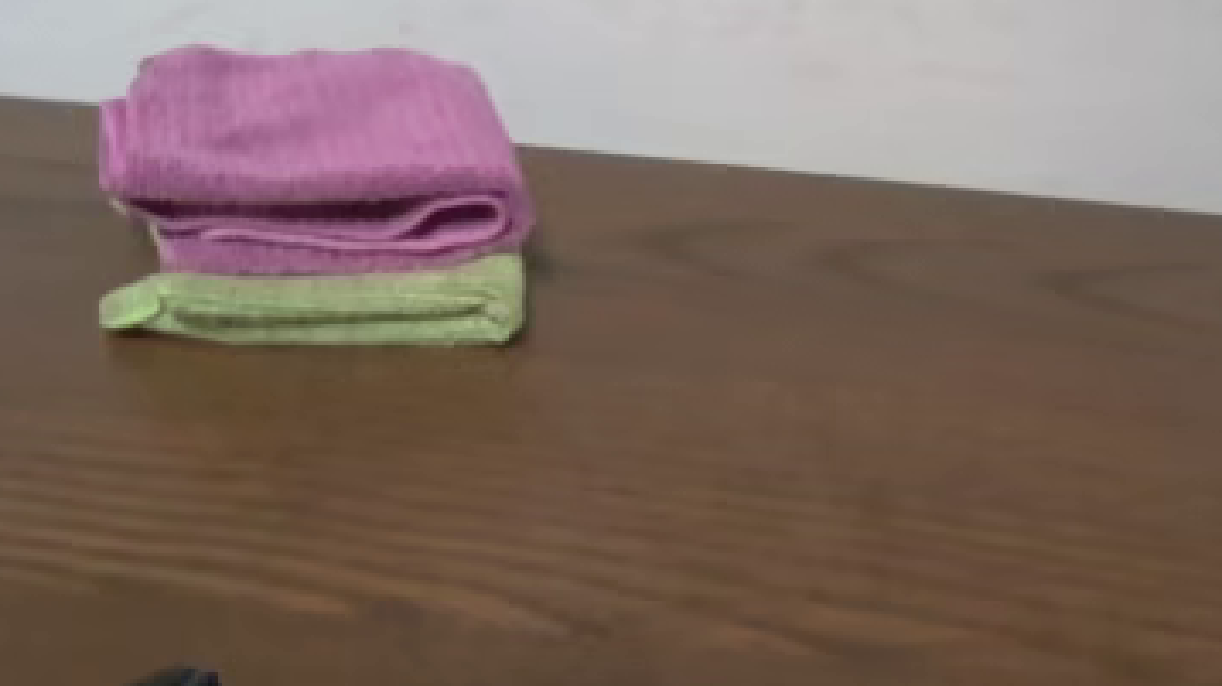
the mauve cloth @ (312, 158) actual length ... 5.8 in
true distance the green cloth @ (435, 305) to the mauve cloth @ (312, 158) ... 2.9 in
